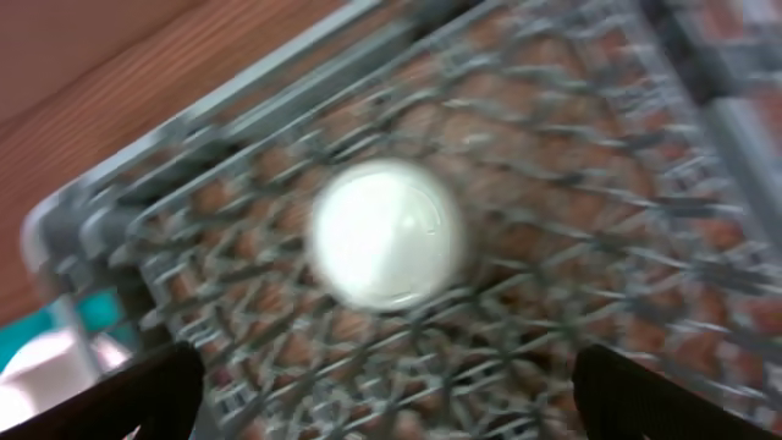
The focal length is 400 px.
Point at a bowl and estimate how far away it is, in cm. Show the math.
Location: (389, 235)
Edge pixels: (314, 270), (454, 200)
Size in the image = √((454 − 314)² + (270 − 200)²) = 157 px
Physical size ≈ 10.2 cm
Depth = focal length × physical size ÷ size in the image = 400 × 10.2 ÷ 157 = 26.0 cm
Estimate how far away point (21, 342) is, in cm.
41.6
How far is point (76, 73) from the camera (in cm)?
39.8
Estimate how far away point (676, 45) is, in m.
0.272
